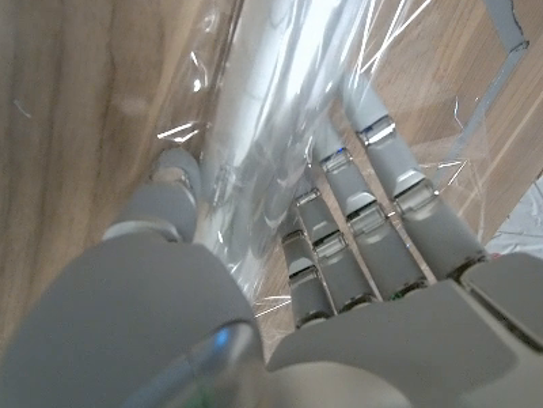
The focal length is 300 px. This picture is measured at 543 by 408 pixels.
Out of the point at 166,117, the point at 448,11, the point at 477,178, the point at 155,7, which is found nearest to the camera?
the point at 155,7

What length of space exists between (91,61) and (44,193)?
54mm

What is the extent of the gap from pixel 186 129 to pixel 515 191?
464 millimetres

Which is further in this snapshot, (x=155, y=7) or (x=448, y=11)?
(x=448, y=11)

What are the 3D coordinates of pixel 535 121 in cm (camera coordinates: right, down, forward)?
(31.1, -9.0, 32.0)

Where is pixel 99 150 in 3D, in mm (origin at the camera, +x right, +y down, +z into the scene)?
(-71, -20, 143)

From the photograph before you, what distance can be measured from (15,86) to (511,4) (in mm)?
295

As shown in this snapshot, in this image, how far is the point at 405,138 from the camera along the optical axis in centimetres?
22.7

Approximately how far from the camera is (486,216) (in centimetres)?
39.2

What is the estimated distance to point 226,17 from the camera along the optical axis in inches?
5.45

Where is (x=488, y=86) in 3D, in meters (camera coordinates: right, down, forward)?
(0.188, -0.094, 0.244)

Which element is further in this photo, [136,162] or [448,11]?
[448,11]

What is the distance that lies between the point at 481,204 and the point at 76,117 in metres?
0.418

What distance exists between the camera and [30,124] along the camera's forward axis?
5.09 inches

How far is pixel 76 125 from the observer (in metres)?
0.135

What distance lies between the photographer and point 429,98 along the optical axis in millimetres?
219

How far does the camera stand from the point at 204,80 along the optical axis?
14.7cm

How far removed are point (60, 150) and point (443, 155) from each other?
275mm

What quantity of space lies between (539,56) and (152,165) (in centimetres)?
34.2

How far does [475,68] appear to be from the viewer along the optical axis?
226mm

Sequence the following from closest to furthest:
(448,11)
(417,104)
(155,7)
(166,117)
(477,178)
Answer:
1. (155,7)
2. (166,117)
3. (448,11)
4. (417,104)
5. (477,178)

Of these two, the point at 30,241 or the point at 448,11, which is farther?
the point at 448,11

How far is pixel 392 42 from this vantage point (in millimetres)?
180
